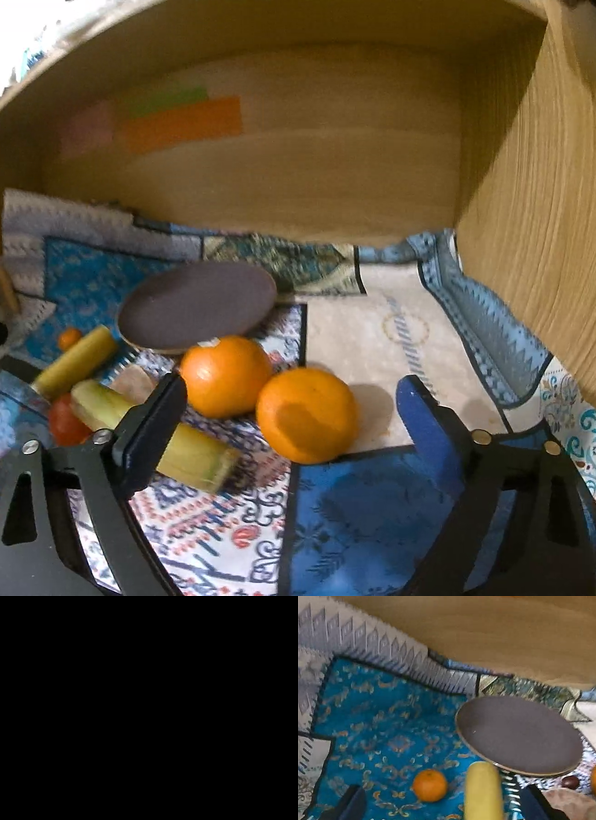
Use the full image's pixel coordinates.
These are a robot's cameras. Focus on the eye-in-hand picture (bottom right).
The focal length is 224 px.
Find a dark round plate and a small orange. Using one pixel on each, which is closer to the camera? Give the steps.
Dark round plate: pixel (519, 738), depth ≈ 31.2 cm
Small orange: pixel (430, 785), depth ≈ 21.1 cm
Compare the depths: 21.1 < 31.2
Closer: small orange
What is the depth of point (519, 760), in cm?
27.0
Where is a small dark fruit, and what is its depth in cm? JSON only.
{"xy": [570, 781], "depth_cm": 23.3}
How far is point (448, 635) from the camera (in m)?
0.376
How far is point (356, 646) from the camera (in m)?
0.232
